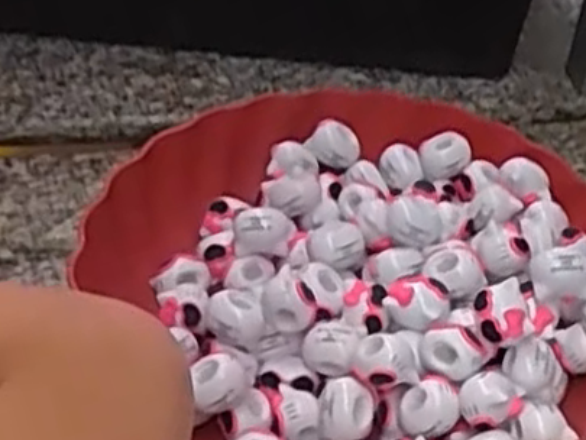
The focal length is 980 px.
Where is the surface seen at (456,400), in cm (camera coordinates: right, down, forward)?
(6.4, 7.1, 38.1)

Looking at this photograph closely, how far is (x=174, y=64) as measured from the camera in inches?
23.87

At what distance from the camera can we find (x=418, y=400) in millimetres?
384

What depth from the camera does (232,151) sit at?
0.51 meters

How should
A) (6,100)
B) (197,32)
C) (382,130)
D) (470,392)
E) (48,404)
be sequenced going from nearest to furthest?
(48,404)
(470,392)
(382,130)
(6,100)
(197,32)

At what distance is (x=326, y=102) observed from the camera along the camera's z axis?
1.678 feet

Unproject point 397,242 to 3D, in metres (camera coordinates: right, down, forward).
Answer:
(0.048, 0.010, 0.448)

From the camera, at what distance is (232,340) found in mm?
418

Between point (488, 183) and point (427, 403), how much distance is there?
0.479 feet

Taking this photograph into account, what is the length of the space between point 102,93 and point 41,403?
0.37m

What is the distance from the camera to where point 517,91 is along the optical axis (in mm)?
601

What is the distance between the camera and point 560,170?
1.580 ft

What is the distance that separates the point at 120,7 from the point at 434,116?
0.701 feet

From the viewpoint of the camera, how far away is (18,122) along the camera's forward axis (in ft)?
1.85

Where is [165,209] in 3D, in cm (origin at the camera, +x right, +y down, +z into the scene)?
(-6.2, -0.5, 49.0)

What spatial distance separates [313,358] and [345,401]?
2.8 centimetres

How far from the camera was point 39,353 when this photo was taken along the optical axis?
0.24 meters

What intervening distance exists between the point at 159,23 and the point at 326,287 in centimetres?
25.6

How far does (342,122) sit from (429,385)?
18.0 cm

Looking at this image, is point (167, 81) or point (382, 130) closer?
point (382, 130)

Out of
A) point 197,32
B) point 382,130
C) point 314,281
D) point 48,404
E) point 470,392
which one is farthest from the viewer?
point 197,32

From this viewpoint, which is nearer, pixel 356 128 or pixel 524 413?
pixel 524 413
